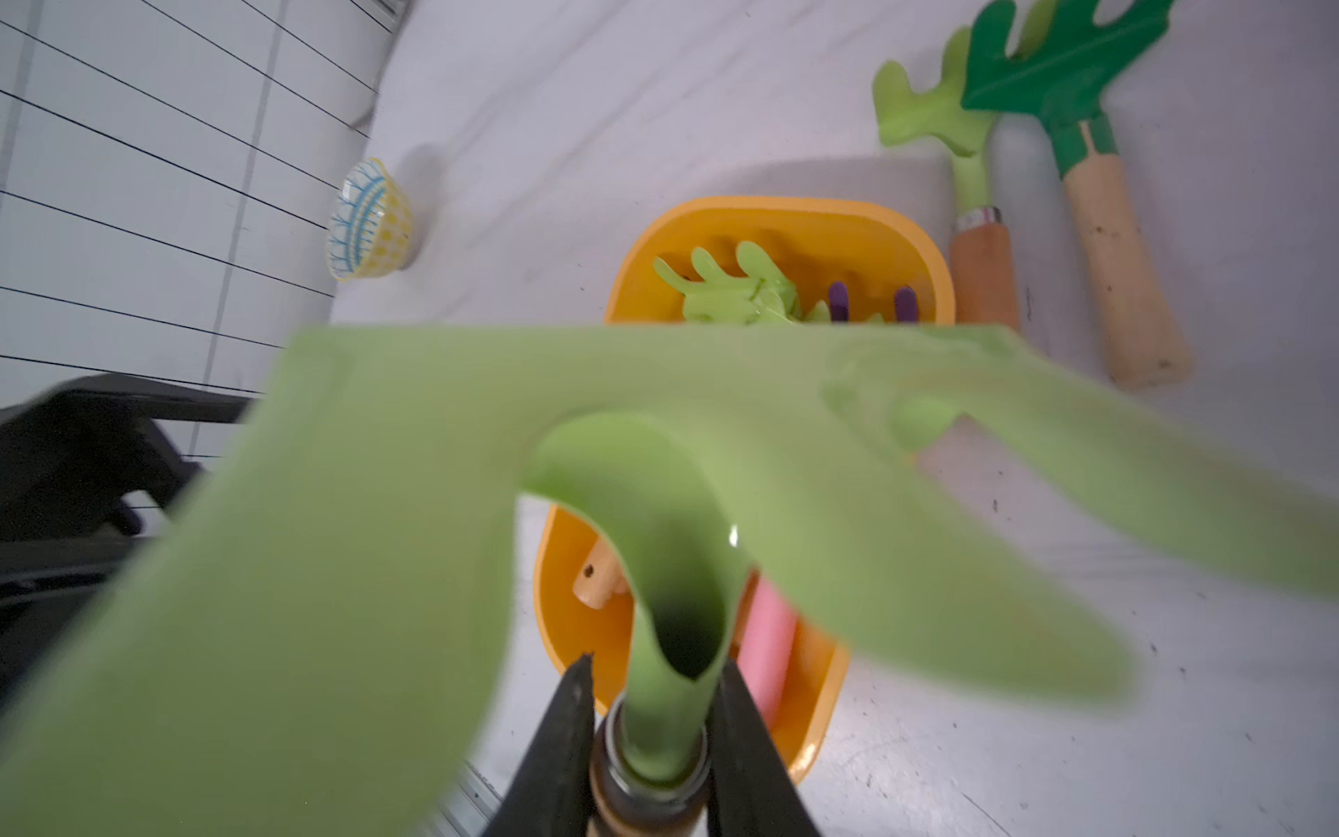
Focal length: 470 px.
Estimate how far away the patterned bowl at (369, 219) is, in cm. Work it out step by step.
Actual size ≈ 12.6 cm
Edge pixels: (369, 159), (369, 277)
Apparent size = 277 - 159 = 118 px
Distance from the camera = focal length · actual size / apparent size = 470 · 12.6 / 118 = 50.2 cm
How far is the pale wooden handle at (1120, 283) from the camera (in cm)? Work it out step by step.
Actual size ≈ 9.0 cm
Edge pixels: (1077, 163), (1157, 383)
Apparent size = √((1157 - 1077)² + (383 - 163)²) = 234 px
Distance from the camera = focal length · actual size / apparent size = 470 · 9.0 / 234 = 18.1 cm
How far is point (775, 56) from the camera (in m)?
0.301
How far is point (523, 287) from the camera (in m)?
0.407
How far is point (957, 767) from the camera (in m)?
0.204
